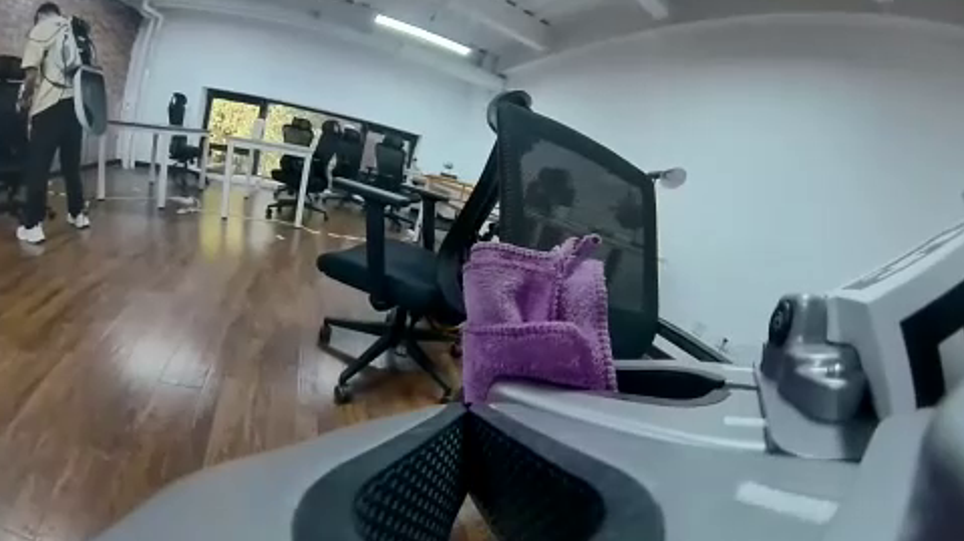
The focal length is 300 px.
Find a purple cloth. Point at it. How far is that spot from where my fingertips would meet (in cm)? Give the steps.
Where the fingertips would meet: at (480, 398), depth ≈ 11.0 cm
Purple cloth: at (536, 308), depth ≈ 13.4 cm
Forward = object depth - fingertip depth = 13.4 - 11.0 = 2.4 cm
Right of the fingertips ≈ 2.6 cm
Down from the fingertips ≈ -3.1 cm
Distance = sqrt(forward^2 + right^2 + down^2) = sqrt(2.4^2 + 2.6^2 + (-3.1)^2) = 4.7 cm
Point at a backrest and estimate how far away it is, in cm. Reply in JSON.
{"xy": [564, 188], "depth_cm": 49.4}
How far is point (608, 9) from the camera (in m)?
2.400
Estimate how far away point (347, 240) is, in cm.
280.4
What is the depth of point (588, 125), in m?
2.773
